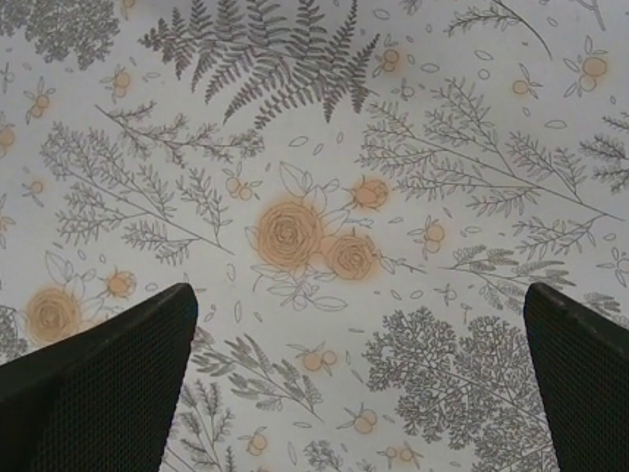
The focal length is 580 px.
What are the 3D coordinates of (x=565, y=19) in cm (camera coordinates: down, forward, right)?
(-12.4, 31.5, 14.4)

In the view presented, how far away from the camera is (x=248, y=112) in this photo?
36.4 cm

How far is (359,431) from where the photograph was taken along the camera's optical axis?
0.342 meters

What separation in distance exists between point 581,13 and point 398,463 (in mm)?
281

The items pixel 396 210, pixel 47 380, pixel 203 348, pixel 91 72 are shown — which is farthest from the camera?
pixel 91 72

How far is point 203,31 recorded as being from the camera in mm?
373

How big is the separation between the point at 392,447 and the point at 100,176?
0.830 feet

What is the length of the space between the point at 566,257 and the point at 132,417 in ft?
0.878

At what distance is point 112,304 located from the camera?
0.386m

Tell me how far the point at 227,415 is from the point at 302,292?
3.55 inches

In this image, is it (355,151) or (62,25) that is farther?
(62,25)

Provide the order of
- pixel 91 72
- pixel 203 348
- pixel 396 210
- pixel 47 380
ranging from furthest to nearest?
pixel 91 72 → pixel 203 348 → pixel 396 210 → pixel 47 380

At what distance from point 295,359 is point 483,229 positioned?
0.137 m

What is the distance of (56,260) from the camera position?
0.397 m

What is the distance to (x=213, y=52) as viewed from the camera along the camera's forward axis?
0.371 metres

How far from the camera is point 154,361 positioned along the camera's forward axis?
0.123 metres

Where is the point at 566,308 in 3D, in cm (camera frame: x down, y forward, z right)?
(1.6, 11.9, 5.4)

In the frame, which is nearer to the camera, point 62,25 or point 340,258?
point 340,258

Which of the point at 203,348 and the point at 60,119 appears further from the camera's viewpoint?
the point at 60,119

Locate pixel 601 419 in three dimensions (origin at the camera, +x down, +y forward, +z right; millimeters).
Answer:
(33, 98, 51)

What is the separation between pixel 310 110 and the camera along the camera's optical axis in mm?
354

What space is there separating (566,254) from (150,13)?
11.89 inches

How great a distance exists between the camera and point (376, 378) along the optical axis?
34.0cm
